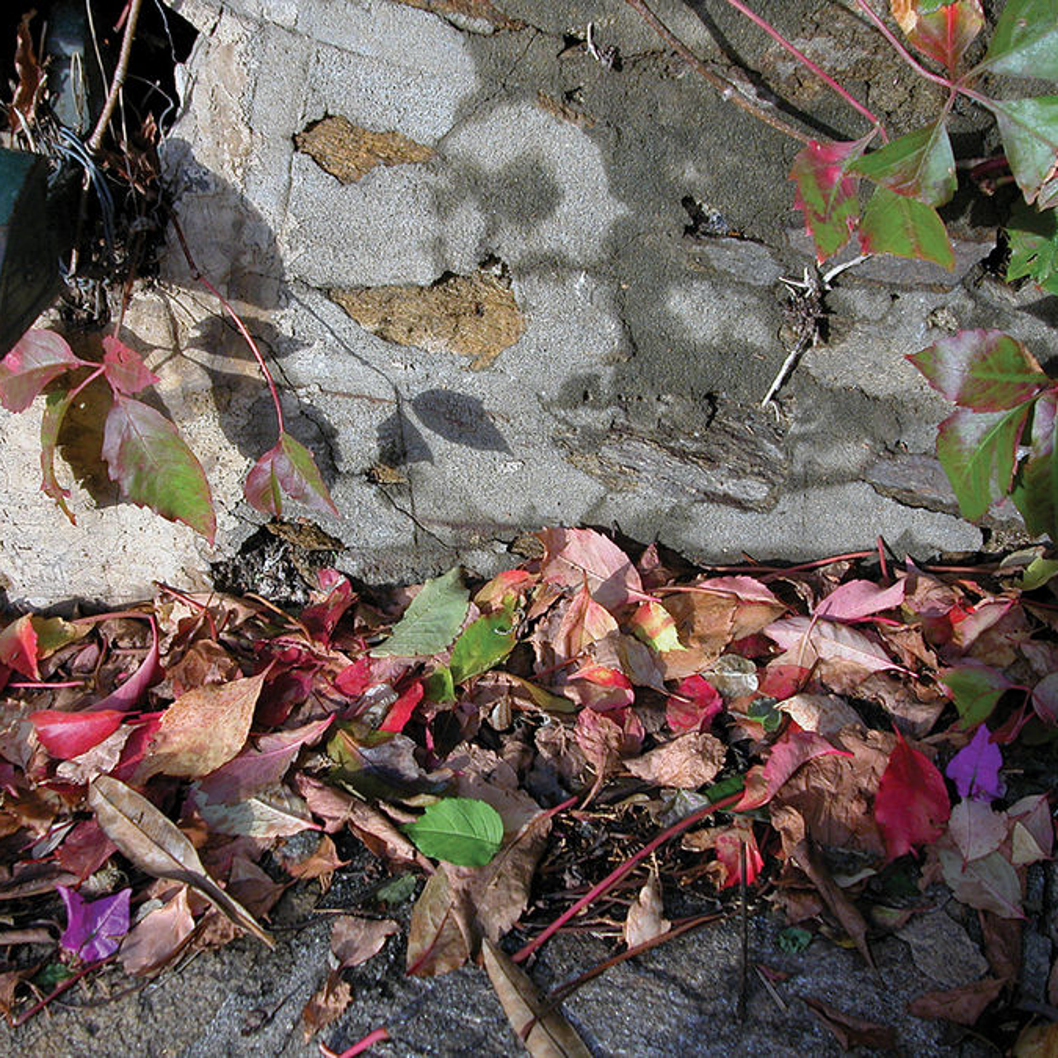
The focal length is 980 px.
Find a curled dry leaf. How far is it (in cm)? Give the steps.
Position in the image: (162, 847)
Edge pixels: (90, 784), (275, 945)
Apparent size = sqrt((275 - 90)**2 + (945 - 784)**2) = 245 px
Actual size ~ 13.3 cm
Distance = focal length * actual size / apparent size = 980 * 13.3 / 245 = 53.2 cm
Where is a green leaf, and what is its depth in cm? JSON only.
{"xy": [1054, 481], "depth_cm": 53.5}
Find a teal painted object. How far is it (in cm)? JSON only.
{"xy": [2, 260], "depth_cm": 45.2}
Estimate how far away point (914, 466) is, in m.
0.643
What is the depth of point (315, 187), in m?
0.541
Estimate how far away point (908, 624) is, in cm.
63.0
